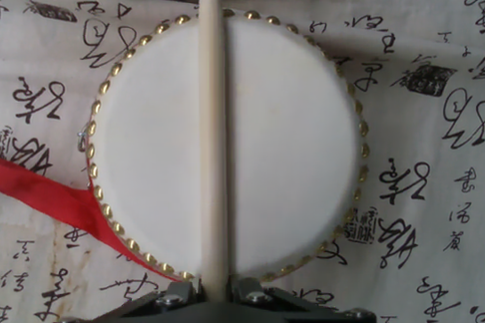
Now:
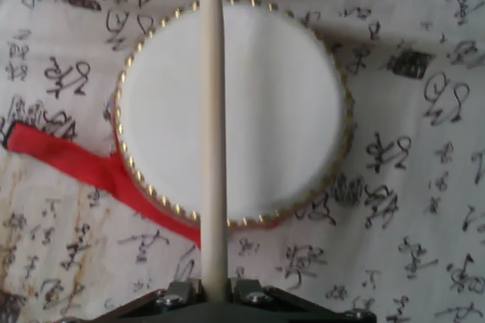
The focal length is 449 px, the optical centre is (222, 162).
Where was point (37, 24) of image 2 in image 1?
[4, 38]
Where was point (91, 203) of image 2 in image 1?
[68, 244]
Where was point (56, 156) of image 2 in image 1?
[27, 189]
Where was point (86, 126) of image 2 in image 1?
[61, 154]
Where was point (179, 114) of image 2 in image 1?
[164, 153]
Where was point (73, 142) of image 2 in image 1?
[46, 173]
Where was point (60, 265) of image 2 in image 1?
[35, 316]
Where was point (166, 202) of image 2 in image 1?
[149, 258]
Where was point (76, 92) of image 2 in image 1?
[49, 115]
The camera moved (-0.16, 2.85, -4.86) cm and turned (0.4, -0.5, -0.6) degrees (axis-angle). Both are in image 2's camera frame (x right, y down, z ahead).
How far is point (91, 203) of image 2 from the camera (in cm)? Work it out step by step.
Match in image 1: (68, 244)
Lens distortion: small
With the camera's turn undone = (68, 244) rotated by (-0.4, 0.5, 0.6) degrees = (71, 245)
Disparity in y = 245 - 203 = 42 px
Pixels from centre = 245 - 162 = 83 px
Depth = (focal length · move down - pixels from centre · move ahead) / disparity = (449 · 2.85 - 83 · (-4.86)) / 42 = (1279.65 - (-403.38)) / 42 = 1683.03 / 42 = 40.1 cm
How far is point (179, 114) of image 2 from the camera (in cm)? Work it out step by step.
Match in image 1: (164, 153)
Lens distortion: small
With the camera's turn undone = (164, 153) rotated by (-0.4, 0.5, 0.6) degrees = (168, 156)
Disparity in y = 156 - 114 = 42 px
Pixels from centre = 156 - 162 = -6 px
Depth = (focal length · move down - pixels from centre · move ahead) / disparity = (449 · 2.85 - (-6) · (-4.86)) / 42 = (1279.65 - 29.16) / 42 = 1250.49 / 42 = 29.8 cm
